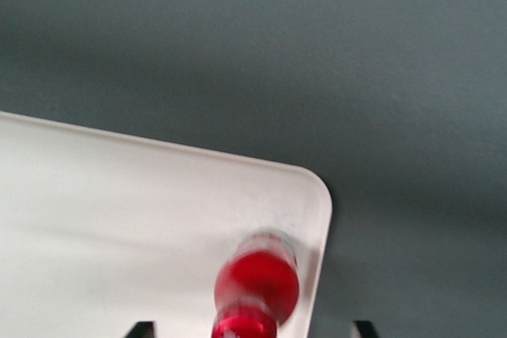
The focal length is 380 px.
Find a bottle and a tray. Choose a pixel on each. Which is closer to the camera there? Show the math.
Bottle: pixel (256, 290), depth ≈ 21.9 cm
Tray: pixel (89, 231), depth ≈ 34.1 cm
Comparison: 21.9 < 34.1
Closer: bottle
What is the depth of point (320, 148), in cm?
33.5
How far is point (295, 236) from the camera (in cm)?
33.9
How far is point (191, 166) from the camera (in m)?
0.337
